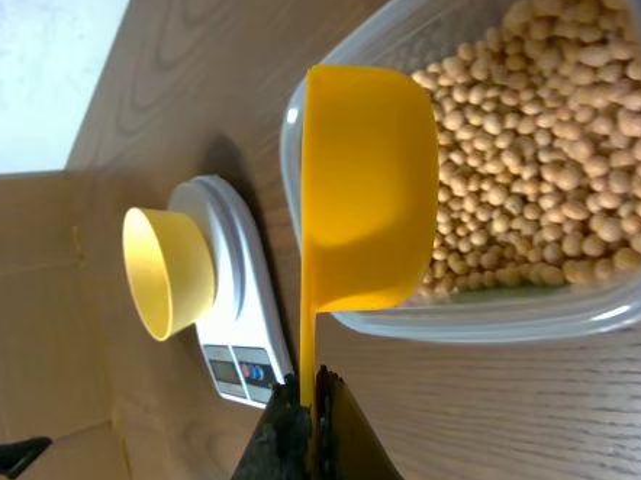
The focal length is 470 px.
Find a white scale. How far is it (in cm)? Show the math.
Pixel: (241, 341)
Opposite edges: (200, 178), (258, 407)
Apparent span = √((258 − 200)² + (407 − 178)²) = 236 px
Real span ≈ 21.7 cm
Distance from the camera = focal length × real span / apparent span = 470 × 21.7 / 236 = 43.2 cm
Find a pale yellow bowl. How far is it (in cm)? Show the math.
Pixel: (167, 255)
Opposite edges: (157, 210), (181, 328)
Apparent span = √((181 − 157)² + (328 − 210)²) = 120 px
Real span ≈ 10.1 cm
Distance from the camera = focal length × real span / apparent span = 470 × 10.1 / 120 = 39.6 cm
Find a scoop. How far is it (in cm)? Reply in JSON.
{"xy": [370, 129], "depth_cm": 9.9}
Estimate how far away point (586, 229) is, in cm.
14.8
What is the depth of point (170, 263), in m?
0.370
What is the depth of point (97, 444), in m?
1.086
